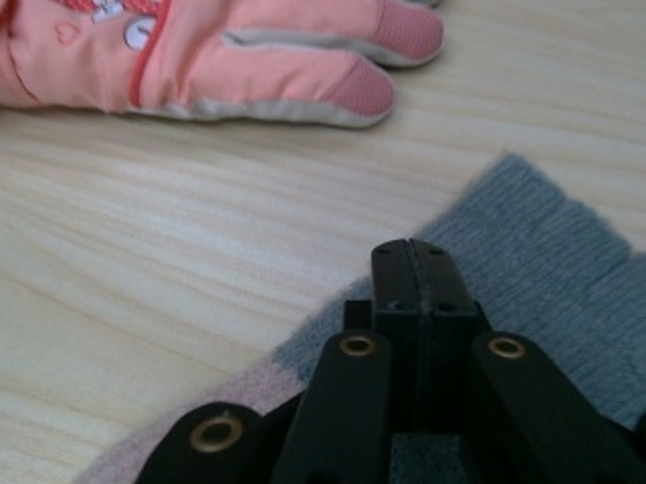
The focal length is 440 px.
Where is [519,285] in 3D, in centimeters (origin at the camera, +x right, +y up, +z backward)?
(4.7, -1.0, -10.2)

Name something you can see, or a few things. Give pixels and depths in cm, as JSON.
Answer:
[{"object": "grey knit", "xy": [562, 293], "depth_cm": 9.8}]

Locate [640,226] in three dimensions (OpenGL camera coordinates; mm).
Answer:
(98, 5, -126)

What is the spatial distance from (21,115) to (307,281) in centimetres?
13.0

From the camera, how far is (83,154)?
0.163 meters

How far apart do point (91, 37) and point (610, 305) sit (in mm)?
165

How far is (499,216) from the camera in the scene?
118mm

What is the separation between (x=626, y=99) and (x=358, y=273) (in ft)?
0.383

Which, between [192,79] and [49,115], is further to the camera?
[49,115]

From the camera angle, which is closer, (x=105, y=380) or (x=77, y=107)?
(x=105, y=380)

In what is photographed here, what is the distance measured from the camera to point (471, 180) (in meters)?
0.140

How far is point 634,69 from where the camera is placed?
15.3 cm

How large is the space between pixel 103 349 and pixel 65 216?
5.0 centimetres

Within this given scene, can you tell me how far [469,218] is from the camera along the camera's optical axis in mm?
120

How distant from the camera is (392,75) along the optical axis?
16.5 cm

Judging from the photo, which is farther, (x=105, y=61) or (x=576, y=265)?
(x=105, y=61)

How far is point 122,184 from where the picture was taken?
0.510 feet

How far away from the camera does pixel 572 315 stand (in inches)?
3.69
